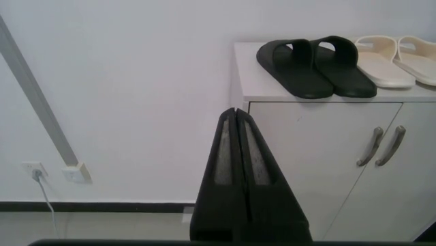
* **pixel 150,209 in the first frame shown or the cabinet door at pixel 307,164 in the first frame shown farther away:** pixel 150,209 in the first frame shown
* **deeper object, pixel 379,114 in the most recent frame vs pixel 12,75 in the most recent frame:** pixel 12,75 in the most recent frame
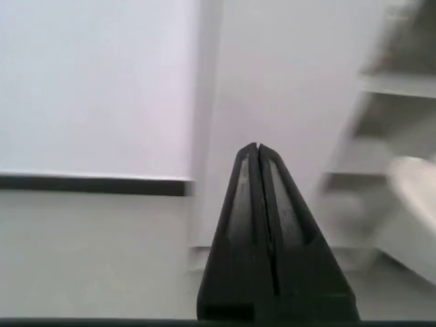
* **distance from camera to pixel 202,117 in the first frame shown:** 23 inches
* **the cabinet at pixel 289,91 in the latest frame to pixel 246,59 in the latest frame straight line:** 3 inches
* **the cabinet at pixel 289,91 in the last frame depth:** 14 inches
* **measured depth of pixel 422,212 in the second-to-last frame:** 18 inches
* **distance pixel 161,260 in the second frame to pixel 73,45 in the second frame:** 21 inches
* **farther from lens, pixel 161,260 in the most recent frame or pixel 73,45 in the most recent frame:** pixel 161,260 in the most recent frame
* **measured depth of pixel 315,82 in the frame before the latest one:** 11 inches
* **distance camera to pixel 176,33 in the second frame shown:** 20 inches
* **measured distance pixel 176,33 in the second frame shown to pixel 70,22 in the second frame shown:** 7 inches
